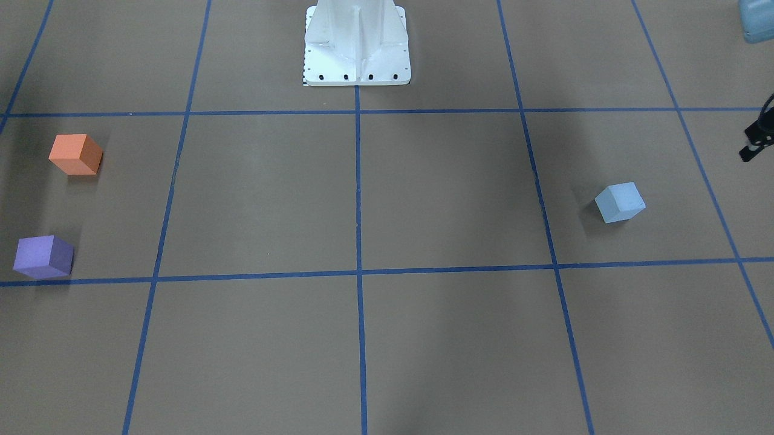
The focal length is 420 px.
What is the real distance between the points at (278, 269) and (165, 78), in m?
0.575
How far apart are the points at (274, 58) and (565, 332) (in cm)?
92.4
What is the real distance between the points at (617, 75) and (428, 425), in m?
0.968
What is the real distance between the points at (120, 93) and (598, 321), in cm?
117.0
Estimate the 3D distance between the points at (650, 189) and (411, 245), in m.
0.570
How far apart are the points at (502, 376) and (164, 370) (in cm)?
60.9
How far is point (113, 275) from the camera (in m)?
0.809
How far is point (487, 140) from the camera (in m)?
0.979
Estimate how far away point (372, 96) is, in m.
1.020
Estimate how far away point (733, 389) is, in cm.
78.0
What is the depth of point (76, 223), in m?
0.849
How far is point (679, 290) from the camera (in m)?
0.850
